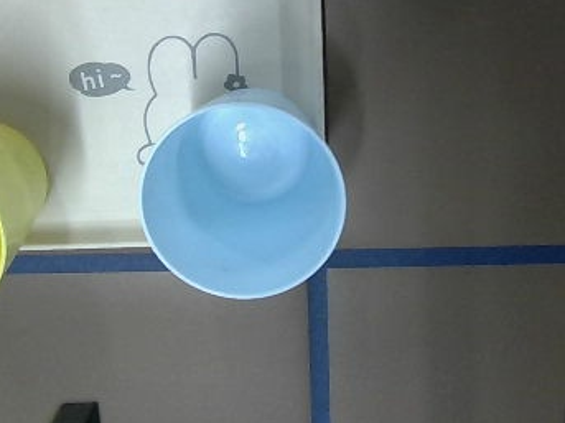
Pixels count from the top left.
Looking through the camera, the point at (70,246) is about 0.36 meters away.
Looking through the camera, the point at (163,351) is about 0.40 meters away.
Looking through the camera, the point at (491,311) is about 0.39 meters away.
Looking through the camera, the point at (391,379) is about 0.40 meters away.
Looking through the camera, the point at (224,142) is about 0.36 meters away.
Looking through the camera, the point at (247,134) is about 0.36 meters away.
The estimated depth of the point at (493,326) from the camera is 0.39 meters.
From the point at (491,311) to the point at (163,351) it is 0.17 meters.
